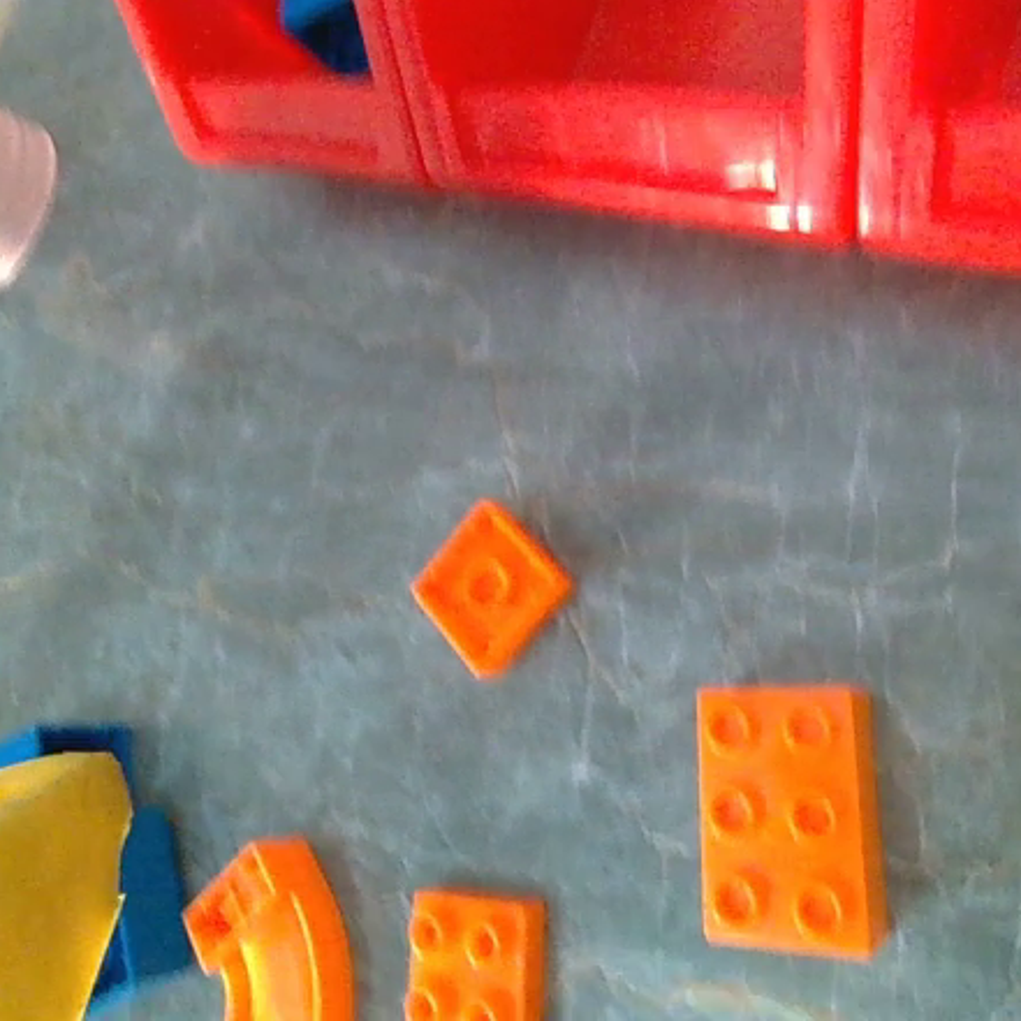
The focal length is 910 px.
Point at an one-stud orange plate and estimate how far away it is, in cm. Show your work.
Location: (491, 586)
Endpoints: (447, 639), (532, 538)
Apparent span = √((532 − 447)² + (639 − 538)²) = 132 px
Real span ≈ 3.4 cm
Depth = focal length × real span ÷ apparent span = 910 × 3.4 ÷ 132 = 23.4 cm
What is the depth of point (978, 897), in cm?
17.2
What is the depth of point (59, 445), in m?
0.358
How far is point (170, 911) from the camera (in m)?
0.258
